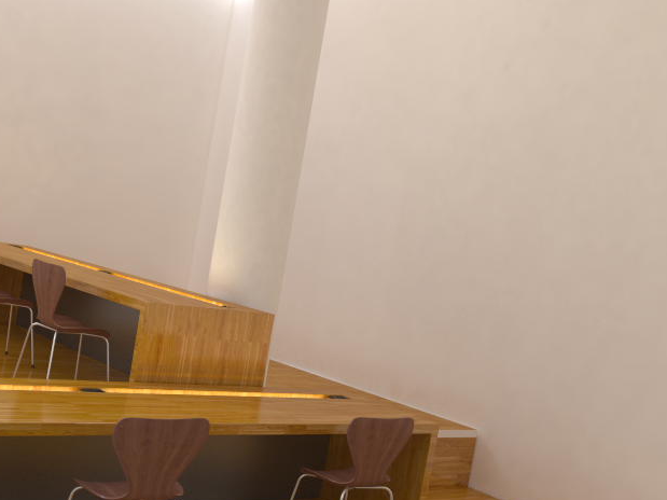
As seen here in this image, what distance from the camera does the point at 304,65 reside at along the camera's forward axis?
5422 millimetres

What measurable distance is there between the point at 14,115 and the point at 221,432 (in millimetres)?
4701

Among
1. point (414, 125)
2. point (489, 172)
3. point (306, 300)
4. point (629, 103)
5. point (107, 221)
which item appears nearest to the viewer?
point (629, 103)

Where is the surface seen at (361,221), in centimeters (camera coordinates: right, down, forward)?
(21, -21, 718)

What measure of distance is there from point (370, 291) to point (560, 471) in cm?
204

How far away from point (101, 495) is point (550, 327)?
326 centimetres

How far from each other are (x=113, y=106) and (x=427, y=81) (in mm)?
2879

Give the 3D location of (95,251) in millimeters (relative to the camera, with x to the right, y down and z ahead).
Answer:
(-2054, 16, 8240)

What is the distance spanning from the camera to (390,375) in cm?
675

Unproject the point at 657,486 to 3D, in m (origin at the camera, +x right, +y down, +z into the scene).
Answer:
(1.76, 1.28, 5.13)

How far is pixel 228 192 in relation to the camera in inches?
214

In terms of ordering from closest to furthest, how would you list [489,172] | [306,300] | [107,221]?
[489,172] → [306,300] → [107,221]

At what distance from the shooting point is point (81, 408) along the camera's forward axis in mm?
3677

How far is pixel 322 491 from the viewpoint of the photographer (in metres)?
5.22

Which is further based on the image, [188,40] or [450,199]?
[188,40]

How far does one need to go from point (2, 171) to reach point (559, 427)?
15.6ft

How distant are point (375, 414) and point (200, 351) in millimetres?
913

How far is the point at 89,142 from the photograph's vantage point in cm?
810

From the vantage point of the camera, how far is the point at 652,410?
17.1ft

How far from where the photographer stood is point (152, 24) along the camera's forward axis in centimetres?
835

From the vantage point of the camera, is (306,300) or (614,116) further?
(306,300)

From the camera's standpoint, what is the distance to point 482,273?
20.5 ft
